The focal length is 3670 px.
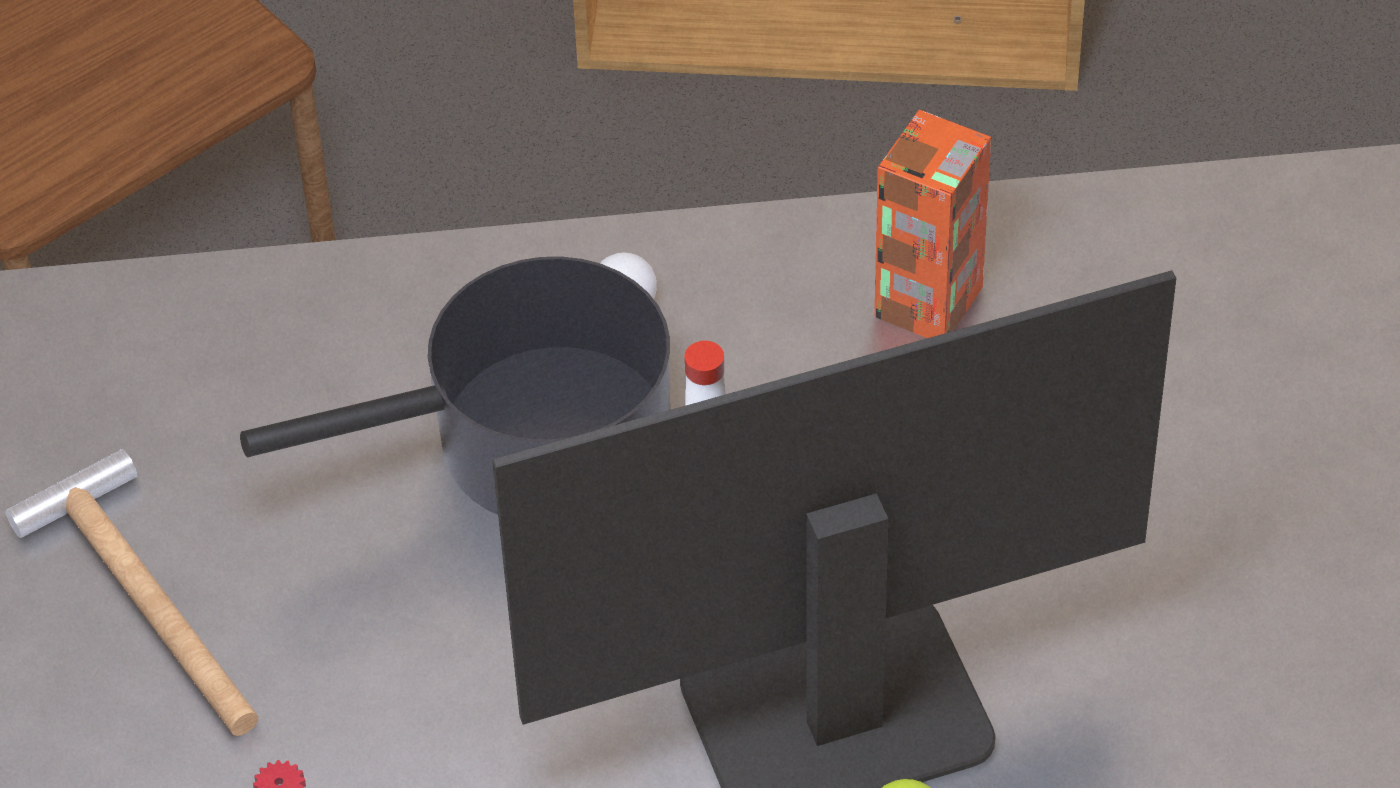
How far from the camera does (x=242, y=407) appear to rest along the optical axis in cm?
313.8

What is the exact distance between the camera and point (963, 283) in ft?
10.322

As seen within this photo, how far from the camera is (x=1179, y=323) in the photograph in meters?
3.174

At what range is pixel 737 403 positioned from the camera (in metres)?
2.576

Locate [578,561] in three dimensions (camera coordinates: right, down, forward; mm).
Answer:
(-88, 121, 2653)

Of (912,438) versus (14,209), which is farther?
(14,209)

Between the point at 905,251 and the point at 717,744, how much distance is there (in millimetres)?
473

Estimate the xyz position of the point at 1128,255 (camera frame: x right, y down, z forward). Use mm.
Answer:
(376, -122, 3225)

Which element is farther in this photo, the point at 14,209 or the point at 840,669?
the point at 14,209

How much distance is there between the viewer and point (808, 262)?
3228 millimetres

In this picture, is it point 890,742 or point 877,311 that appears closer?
point 890,742

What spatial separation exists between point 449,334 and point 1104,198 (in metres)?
0.614

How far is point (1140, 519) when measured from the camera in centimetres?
285.3

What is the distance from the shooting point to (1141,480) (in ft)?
9.232

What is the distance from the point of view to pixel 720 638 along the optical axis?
278.5 cm

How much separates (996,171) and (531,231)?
1409 mm

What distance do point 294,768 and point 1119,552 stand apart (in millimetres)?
696
